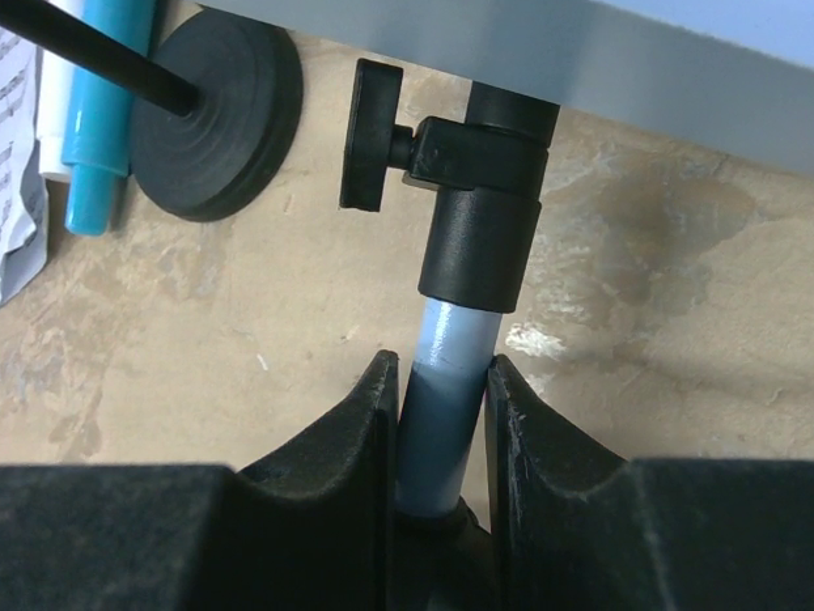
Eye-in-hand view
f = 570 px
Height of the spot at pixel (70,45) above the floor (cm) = 7.6
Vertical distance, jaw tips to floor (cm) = 5.9
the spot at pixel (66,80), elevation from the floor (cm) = 2.9
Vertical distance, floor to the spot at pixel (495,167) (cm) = 8.2
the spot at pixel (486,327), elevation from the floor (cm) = 7.0
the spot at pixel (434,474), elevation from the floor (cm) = 7.1
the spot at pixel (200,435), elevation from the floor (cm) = 0.0
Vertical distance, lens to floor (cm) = 19.3
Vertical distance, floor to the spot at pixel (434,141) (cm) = 9.1
